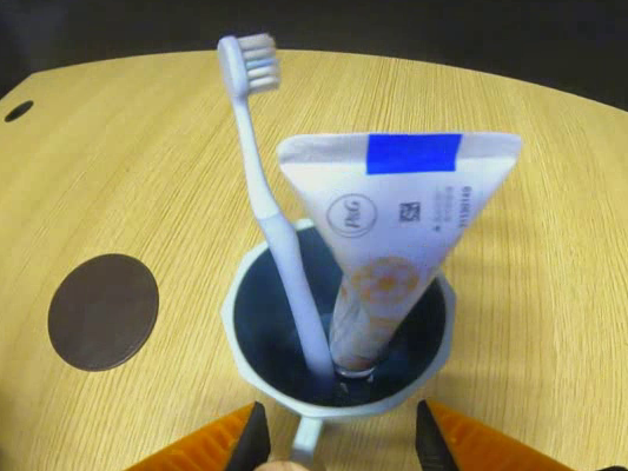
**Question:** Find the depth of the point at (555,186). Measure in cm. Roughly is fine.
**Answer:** 28 centimetres

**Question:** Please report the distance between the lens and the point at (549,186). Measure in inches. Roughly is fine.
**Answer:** 11 inches

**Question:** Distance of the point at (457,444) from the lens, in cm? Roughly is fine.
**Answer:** 10 centimetres

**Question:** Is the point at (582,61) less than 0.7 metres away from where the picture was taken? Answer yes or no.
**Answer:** yes

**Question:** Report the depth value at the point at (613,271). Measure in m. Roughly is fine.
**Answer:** 0.22 metres

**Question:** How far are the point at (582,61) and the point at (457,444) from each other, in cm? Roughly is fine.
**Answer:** 47 centimetres

